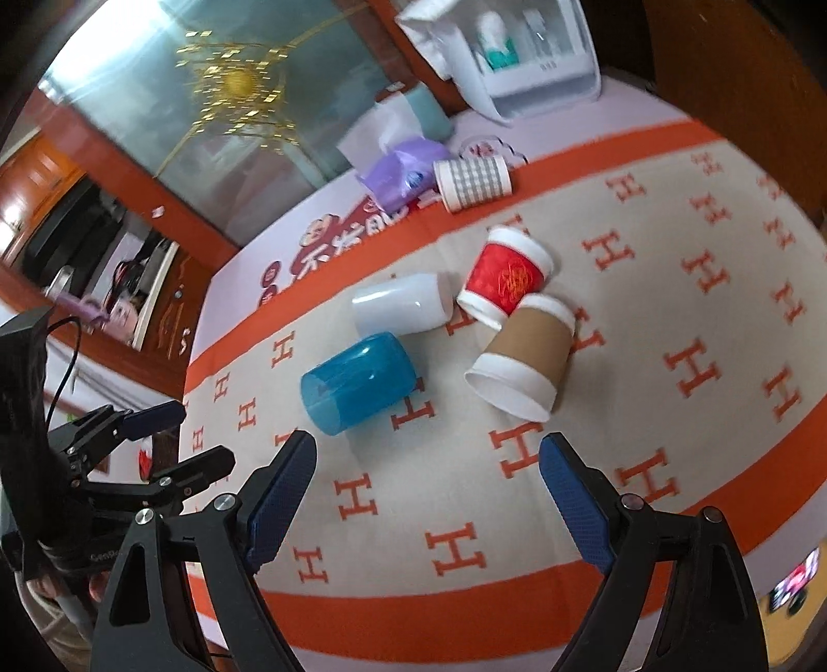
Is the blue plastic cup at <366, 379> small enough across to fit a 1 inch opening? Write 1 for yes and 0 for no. 0
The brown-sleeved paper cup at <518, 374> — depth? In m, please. I'd say 0.218 metres.
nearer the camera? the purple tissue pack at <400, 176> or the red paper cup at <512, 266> The red paper cup is closer to the camera.
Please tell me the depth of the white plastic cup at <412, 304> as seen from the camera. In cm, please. It's 30.5 centimetres away.
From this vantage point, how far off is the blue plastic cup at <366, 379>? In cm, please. It's roughly 29.6 centimetres from the lens.
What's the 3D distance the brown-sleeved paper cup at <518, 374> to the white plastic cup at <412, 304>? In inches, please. Best guess: 5.2 inches.
